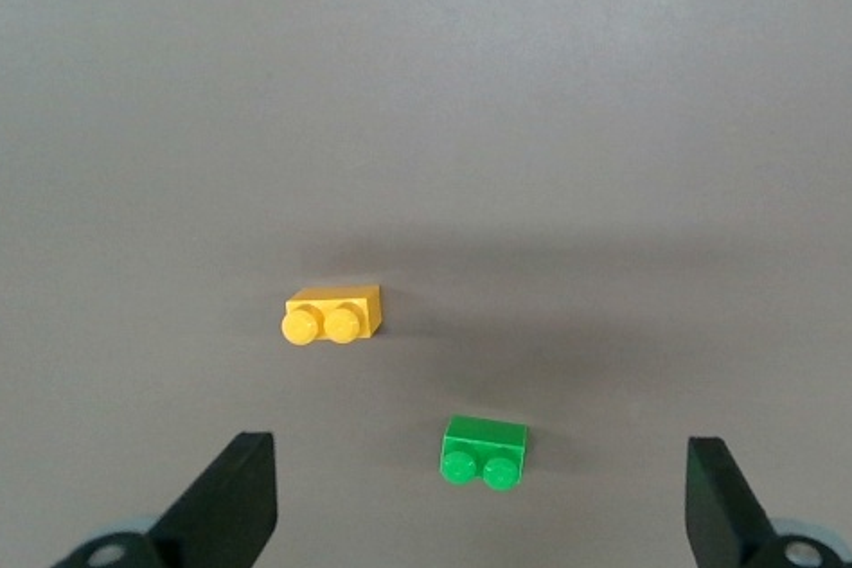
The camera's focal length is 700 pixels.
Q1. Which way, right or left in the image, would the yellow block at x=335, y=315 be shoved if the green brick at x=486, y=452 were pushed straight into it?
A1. left

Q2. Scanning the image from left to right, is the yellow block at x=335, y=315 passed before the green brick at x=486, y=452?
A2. yes

